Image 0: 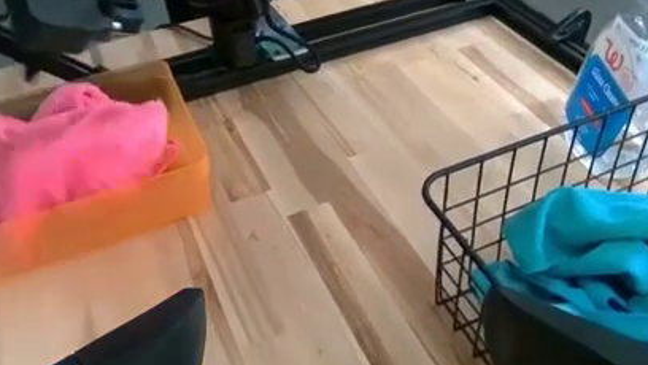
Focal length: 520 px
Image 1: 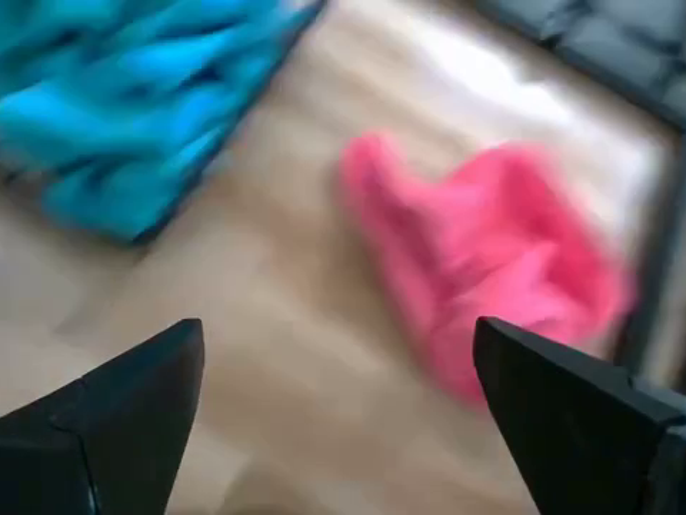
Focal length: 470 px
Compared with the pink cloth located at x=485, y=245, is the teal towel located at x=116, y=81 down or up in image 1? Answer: up
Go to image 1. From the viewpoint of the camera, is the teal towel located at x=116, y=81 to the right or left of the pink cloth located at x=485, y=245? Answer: left
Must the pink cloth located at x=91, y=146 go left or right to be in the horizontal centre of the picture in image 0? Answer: right
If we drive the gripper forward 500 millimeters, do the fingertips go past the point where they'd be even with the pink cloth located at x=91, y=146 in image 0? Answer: yes
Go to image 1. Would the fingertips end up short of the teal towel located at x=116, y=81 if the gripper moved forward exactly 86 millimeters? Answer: yes
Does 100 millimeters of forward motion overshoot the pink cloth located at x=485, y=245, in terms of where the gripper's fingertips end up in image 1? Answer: no
